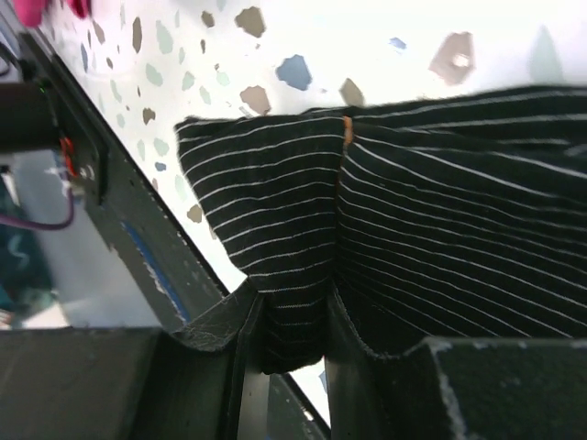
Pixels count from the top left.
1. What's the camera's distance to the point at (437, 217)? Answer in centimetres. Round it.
Maybe 10 cm.
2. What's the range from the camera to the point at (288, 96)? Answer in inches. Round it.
That's 6 in.
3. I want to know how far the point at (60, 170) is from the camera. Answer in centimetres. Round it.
It's roughly 40 cm from the lens.
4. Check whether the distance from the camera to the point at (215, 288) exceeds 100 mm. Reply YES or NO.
YES.
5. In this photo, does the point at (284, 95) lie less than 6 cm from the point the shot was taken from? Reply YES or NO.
NO.
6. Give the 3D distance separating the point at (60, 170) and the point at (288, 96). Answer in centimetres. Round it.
Straight line: 37 cm.
